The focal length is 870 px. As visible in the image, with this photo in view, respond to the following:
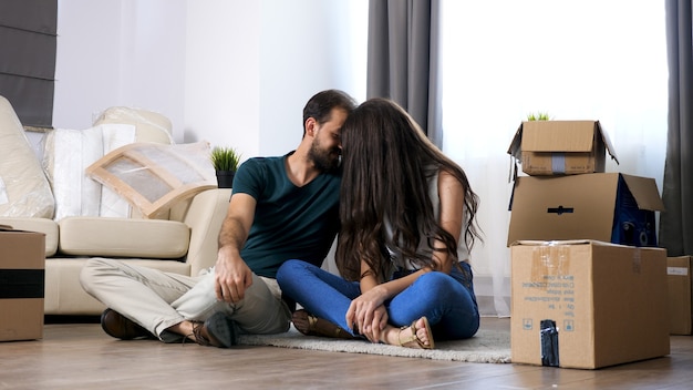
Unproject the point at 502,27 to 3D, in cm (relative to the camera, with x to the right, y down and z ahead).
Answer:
(67, -72, 376)

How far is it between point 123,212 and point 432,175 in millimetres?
1786

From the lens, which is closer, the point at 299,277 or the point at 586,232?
the point at 299,277

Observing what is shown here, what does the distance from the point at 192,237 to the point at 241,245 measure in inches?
46.3

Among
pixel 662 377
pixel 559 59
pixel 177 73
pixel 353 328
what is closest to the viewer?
pixel 662 377

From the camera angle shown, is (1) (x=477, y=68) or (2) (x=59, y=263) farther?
(1) (x=477, y=68)

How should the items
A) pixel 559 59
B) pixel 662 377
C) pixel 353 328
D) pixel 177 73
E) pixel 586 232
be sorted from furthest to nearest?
pixel 177 73, pixel 559 59, pixel 586 232, pixel 353 328, pixel 662 377

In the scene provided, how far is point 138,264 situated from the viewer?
10.4 feet

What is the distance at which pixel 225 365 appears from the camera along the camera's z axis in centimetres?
175

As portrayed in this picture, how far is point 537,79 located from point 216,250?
1.50 metres

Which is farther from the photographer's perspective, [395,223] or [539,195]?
[539,195]

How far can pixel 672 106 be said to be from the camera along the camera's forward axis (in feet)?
10.3

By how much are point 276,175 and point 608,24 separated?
1.69m

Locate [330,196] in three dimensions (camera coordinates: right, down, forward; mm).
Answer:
(-44, 5, 2408)

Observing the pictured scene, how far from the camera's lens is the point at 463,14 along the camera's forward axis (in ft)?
12.8

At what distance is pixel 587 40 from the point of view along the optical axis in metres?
3.46

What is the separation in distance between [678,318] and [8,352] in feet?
6.68

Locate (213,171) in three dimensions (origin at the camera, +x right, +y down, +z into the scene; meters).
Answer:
(-0.54, -0.10, 3.55)

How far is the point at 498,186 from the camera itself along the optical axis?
3.71 m

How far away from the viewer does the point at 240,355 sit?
1.96 metres

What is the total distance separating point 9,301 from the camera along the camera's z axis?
7.46ft

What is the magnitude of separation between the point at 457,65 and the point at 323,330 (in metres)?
2.01

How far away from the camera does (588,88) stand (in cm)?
346
